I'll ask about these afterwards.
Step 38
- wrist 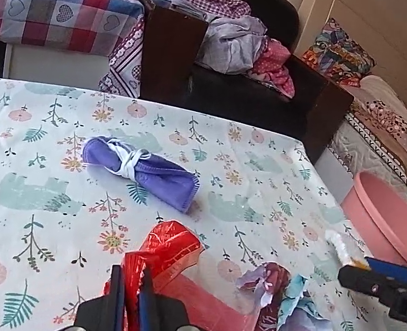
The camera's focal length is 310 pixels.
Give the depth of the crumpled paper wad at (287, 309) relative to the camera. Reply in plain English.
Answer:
Its depth is about 19.7cm.
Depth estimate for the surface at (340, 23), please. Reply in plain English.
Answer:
About 163.0cm.
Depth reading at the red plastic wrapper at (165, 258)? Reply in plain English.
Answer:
13.0cm.
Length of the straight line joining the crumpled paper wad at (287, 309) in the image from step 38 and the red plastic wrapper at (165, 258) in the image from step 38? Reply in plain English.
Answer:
~11.7cm
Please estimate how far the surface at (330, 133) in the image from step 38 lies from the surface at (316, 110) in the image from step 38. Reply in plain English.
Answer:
It's about 15.8cm.
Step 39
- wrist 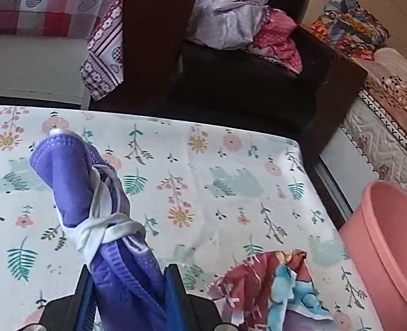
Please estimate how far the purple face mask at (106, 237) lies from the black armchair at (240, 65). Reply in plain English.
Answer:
They're about 96.8cm apart.
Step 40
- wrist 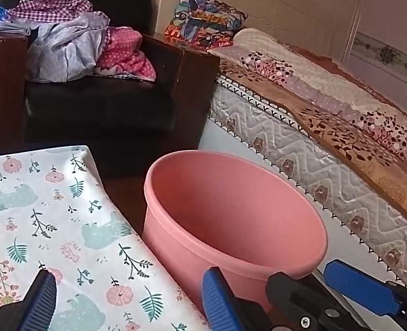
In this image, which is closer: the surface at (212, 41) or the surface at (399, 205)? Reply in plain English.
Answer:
The surface at (399, 205) sits closer.
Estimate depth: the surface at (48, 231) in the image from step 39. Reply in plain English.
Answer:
Depth: 18.7cm.
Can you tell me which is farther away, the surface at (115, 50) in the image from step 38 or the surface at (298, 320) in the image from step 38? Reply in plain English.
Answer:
The surface at (115, 50) in the image from step 38 is the farther one.
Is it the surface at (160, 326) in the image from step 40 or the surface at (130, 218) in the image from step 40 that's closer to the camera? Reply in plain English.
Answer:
Closer: the surface at (160, 326) in the image from step 40
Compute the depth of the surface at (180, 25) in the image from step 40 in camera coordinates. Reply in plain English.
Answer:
Maybe 154.7cm.
